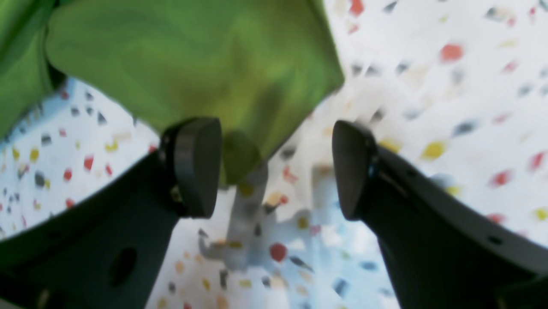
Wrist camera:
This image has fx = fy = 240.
Q: Along the viewing direction, how far away is the green t-shirt seen at (x=192, y=65)?
A: ~5.4 inches
Q: Along the viewing direction, how far away is the spot at (x=291, y=35)?
A: ~5.6 inches
Q: Along the viewing direction, how far away is the spot at (x=323, y=50)?
A: ~5.6 inches
Q: Along the viewing direction, how far away is the spot at (x=428, y=37)?
A: ~5.3 inches
Q: Along the viewing direction, how far away is the spot at (x=418, y=49)?
A: ~5.4 inches
Q: Along the viewing direction, how far away is the spot at (x=493, y=155)?
A: ~5.3 inches
